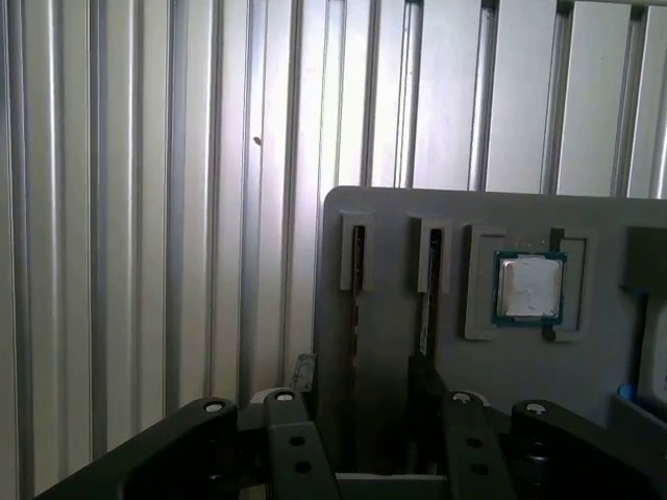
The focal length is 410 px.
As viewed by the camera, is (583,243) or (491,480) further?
(583,243)

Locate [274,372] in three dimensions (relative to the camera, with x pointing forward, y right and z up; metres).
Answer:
(0.226, -0.033, -0.064)

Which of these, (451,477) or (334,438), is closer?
(451,477)

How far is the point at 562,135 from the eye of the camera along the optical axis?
0.710ft

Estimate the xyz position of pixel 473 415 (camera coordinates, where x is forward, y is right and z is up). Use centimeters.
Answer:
(9.9, 3.4, -3.9)

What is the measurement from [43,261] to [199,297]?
85mm

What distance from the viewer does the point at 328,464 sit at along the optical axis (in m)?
0.081

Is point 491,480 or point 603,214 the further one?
point 603,214

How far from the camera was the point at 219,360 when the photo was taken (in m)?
0.224

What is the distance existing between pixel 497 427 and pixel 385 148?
0.488ft

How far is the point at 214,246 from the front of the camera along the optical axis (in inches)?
8.60

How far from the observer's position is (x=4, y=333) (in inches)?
8.66

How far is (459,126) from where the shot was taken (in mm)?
215

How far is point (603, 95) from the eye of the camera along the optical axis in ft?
0.705

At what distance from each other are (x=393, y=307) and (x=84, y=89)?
194mm

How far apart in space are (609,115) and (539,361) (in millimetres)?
137

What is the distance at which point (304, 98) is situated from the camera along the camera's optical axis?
212 millimetres

